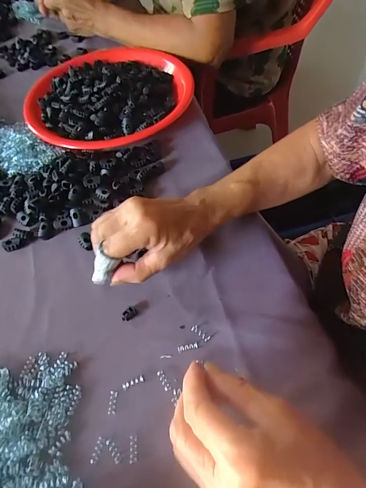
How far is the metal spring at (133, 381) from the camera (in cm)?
27.7
